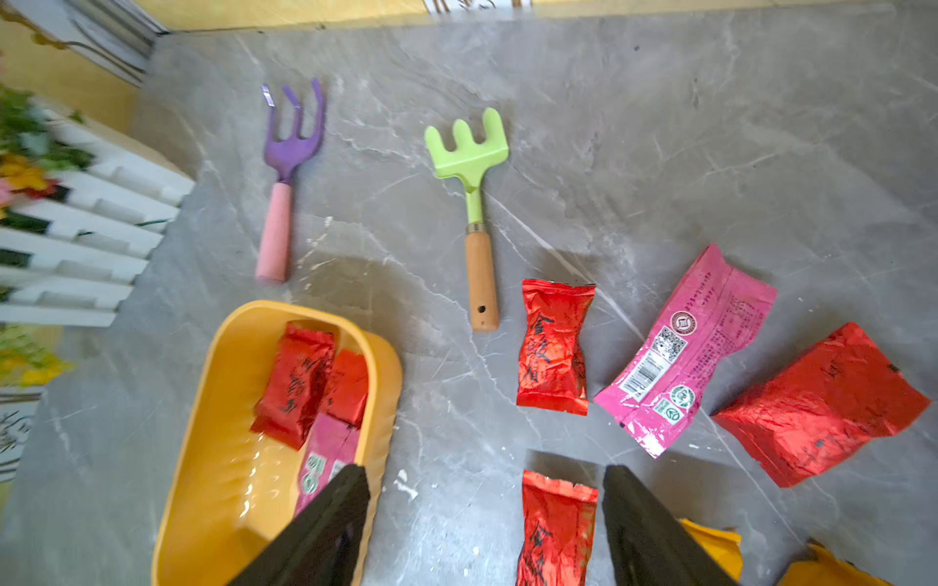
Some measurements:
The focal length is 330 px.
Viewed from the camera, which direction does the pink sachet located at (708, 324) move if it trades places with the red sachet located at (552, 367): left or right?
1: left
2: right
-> 1
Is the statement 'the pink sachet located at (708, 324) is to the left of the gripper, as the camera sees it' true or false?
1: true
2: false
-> 2
